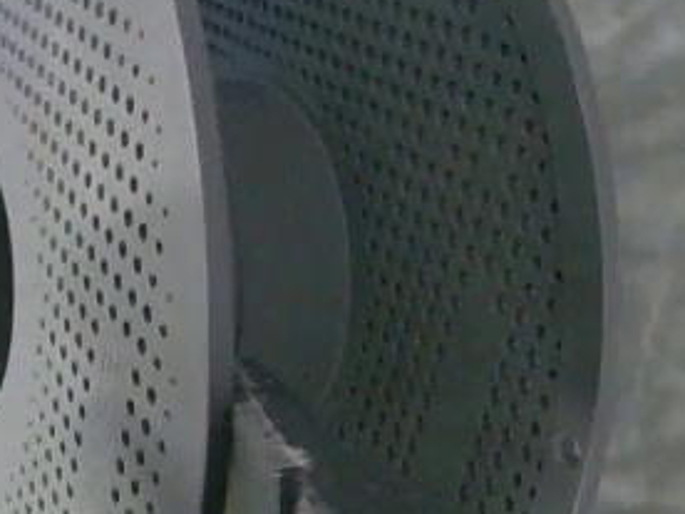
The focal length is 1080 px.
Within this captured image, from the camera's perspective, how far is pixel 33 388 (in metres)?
0.16

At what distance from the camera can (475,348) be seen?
6.41 inches

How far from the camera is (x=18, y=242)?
162 millimetres

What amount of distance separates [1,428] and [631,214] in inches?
4.88

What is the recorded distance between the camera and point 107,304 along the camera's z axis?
13.8cm

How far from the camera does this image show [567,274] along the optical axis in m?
0.15

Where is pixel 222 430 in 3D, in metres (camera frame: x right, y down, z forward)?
(-0.014, 0.020, 0.125)

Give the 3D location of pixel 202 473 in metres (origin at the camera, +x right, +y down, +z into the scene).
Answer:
(-0.016, 0.025, 0.124)

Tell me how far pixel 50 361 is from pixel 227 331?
0.04 metres

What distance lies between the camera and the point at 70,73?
144 millimetres

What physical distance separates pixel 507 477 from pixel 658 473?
0.07m

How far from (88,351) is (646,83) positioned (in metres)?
0.12

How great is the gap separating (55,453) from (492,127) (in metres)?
0.08

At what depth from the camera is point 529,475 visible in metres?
0.16

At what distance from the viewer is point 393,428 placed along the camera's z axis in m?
0.17

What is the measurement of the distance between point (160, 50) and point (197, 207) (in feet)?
0.07

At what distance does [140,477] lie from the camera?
13.4 cm

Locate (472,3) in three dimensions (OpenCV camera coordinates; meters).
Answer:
(0.018, -0.036, 0.161)
